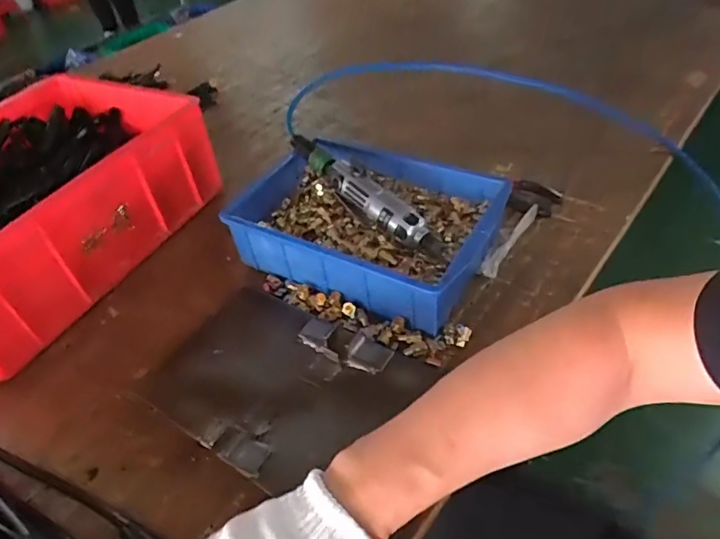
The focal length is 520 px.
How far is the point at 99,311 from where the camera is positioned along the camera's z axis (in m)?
0.63

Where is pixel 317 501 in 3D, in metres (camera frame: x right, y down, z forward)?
(-0.029, 0.157, 0.349)

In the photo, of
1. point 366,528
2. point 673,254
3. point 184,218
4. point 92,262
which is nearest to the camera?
point 366,528

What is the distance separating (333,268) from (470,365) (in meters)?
0.21

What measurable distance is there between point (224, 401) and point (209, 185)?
1.236ft

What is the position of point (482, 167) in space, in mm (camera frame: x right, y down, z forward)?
(207, -173, 875)

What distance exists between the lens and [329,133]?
927 mm

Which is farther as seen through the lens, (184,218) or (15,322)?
(184,218)

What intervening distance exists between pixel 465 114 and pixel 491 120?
0.177 feet

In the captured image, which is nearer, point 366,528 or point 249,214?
point 366,528

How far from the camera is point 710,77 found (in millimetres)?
771

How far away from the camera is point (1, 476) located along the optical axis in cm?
48.4

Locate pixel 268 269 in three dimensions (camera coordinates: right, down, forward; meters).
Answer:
(-0.113, 0.000, 0.639)

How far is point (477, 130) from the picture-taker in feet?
2.55

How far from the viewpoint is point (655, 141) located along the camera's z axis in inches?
28.29

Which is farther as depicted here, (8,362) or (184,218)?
(184,218)

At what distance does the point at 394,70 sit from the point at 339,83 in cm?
14.8

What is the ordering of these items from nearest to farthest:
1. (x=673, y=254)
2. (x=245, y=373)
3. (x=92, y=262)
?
(x=245, y=373) < (x=92, y=262) < (x=673, y=254)

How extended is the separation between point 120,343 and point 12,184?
0.29m

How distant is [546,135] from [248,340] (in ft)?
1.62

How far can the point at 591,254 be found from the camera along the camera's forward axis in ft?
1.99

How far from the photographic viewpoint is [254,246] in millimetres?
612

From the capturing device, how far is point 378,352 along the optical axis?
1.718ft
